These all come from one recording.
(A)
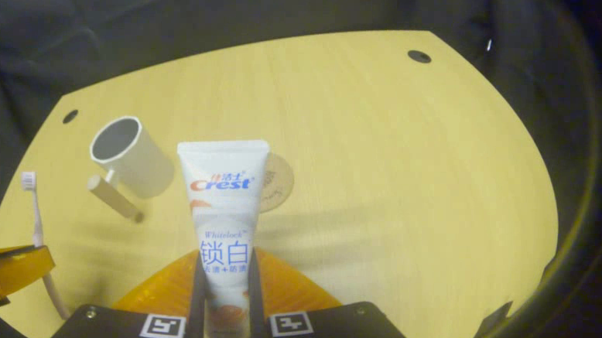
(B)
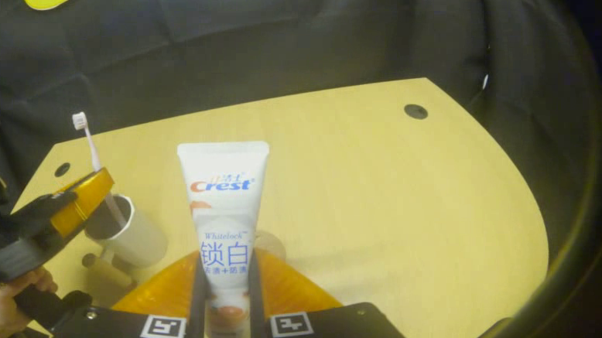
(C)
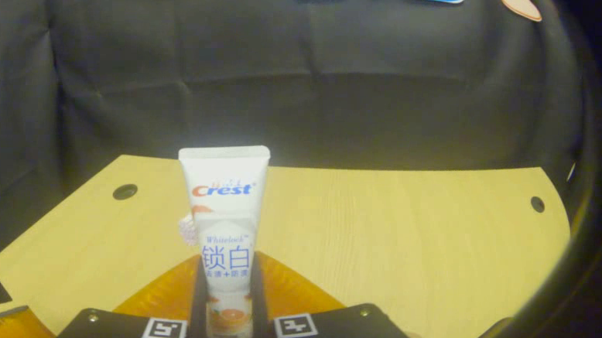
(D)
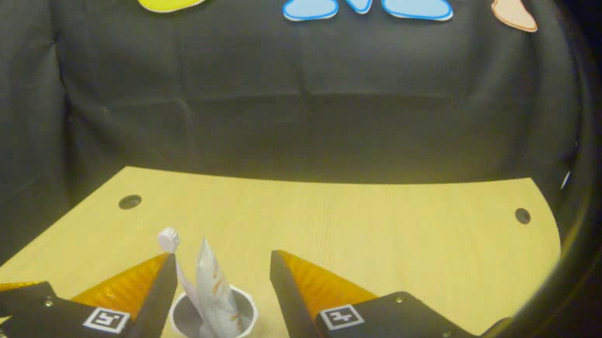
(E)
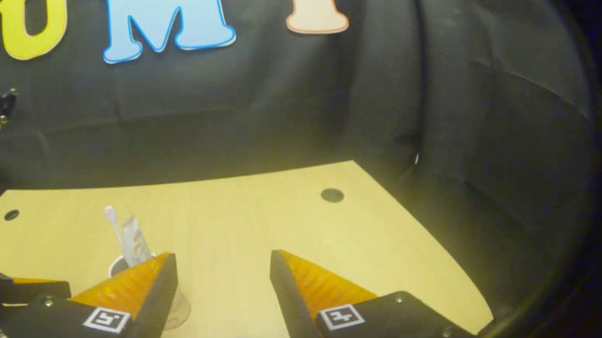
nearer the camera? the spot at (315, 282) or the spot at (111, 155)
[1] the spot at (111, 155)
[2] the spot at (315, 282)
2
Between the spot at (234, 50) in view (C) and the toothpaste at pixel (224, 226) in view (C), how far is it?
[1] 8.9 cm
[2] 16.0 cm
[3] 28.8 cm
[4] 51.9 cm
4
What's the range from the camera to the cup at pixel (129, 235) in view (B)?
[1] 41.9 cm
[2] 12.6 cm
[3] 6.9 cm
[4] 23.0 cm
4
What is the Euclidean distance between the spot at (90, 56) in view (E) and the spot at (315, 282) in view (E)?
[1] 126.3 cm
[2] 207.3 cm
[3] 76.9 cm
3
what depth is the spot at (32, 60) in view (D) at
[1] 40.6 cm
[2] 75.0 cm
1
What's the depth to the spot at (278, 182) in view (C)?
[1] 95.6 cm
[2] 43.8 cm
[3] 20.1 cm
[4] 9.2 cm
2
